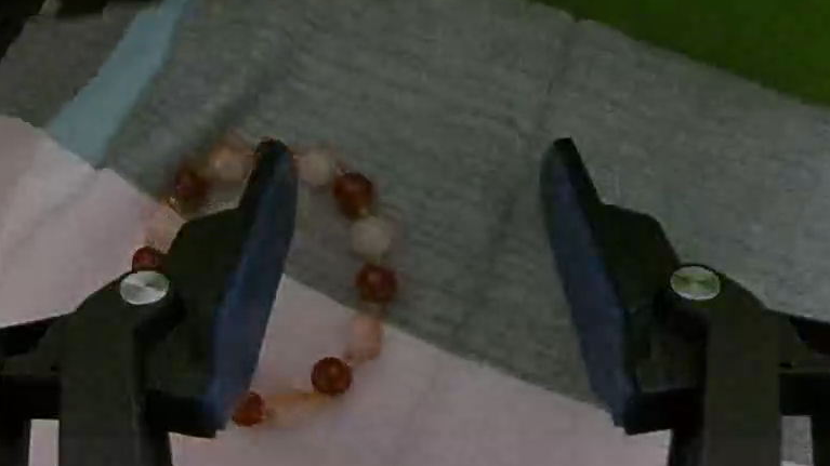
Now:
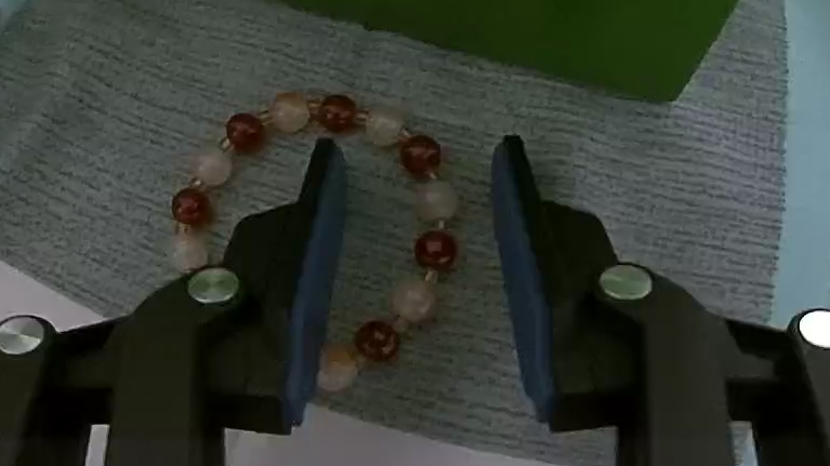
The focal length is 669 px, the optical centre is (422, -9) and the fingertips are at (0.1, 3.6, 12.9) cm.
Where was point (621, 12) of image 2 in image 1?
[825, 25]
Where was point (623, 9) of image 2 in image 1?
[828, 22]
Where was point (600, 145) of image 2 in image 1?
[779, 149]
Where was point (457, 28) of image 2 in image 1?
[660, 25]
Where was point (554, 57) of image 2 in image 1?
[750, 62]
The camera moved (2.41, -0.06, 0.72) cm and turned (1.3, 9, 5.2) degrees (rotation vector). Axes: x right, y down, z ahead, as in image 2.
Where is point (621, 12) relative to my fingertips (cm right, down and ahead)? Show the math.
Same point in image 1: (825, 25)
Lens distortion: too large to triangulate
Depth: about 11.6 cm
Right of the camera: about 3.6 cm
Down from the camera: about 0.4 cm
Offset = (right, down, depth) - fingertips = (3.6, 0.4, 11.6) - (0.1, 3.6, 12.9) = (3.5, -3.2, -1.3) cm
Between the fingers? no
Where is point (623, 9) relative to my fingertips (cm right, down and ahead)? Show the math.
Same point in image 1: (828, 22)
Lens distortion: too large to triangulate
Depth: about 11.5 cm
Right of the camera = (x - centre x) * depth / focal length = (623 - 422) * 11.5 / 669 = 3.5 cm
Down from the camera = (y - centre y) * depth / focal length = (9 - (-9)) * 11.5 / 669 = 0.3 cm
Offset = (right, down, depth) - fingertips = (3.5, 0.3, 11.5) - (0.1, 3.6, 12.9) = (3.4, -3.3, -1.4) cm
Between the fingers? no
